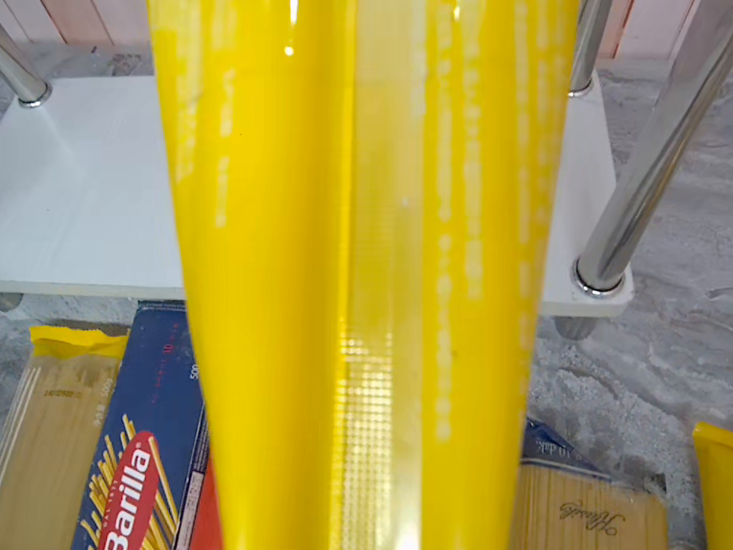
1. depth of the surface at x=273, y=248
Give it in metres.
0.064 m
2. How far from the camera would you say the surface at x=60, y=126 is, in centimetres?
44.7 cm
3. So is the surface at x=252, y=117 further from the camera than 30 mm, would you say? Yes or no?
yes
